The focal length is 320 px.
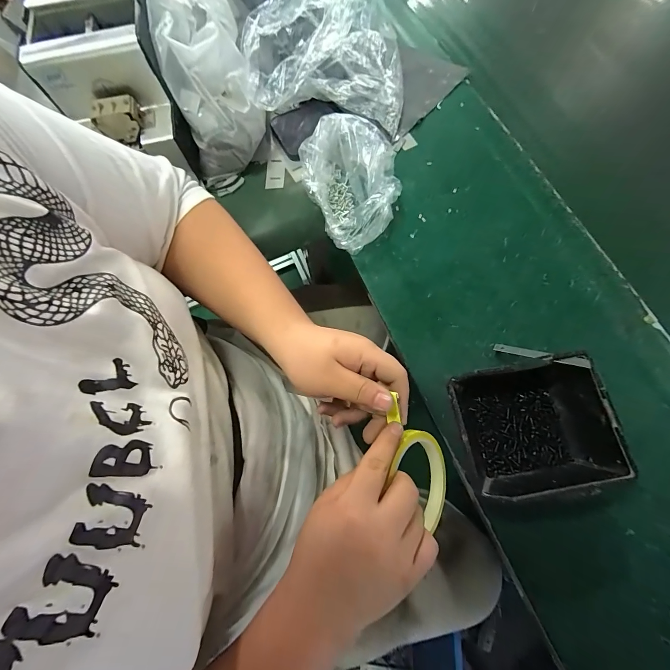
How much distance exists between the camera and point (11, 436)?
150 mm

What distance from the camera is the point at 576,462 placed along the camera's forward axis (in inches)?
12.85

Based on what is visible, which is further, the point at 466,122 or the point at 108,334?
the point at 466,122

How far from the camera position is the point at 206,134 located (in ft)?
1.292

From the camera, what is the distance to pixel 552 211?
42.5 centimetres

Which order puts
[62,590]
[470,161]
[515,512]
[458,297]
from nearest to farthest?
[62,590], [515,512], [458,297], [470,161]

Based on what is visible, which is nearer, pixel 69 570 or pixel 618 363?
pixel 69 570

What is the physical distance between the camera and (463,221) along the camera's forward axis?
1.408 feet

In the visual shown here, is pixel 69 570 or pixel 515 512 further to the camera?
pixel 515 512

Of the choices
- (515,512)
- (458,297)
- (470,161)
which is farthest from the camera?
(470,161)

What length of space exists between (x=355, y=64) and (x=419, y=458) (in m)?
0.555

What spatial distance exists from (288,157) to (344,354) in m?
0.331

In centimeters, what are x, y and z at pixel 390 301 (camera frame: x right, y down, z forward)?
(6.9, -4.1, 40.0)

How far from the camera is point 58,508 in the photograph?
6.16 inches

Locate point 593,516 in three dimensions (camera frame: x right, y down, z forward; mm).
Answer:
(265, 187, 331)

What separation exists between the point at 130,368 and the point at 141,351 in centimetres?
1.4

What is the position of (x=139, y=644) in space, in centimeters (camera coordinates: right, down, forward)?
(-10.4, 16.5, 17.2)

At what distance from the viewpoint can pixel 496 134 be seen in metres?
0.470

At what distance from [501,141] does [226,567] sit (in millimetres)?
611

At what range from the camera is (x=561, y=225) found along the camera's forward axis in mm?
418

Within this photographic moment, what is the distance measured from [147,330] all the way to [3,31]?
48.1 cm

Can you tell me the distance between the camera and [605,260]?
39.6 cm

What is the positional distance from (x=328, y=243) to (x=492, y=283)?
26.8 cm
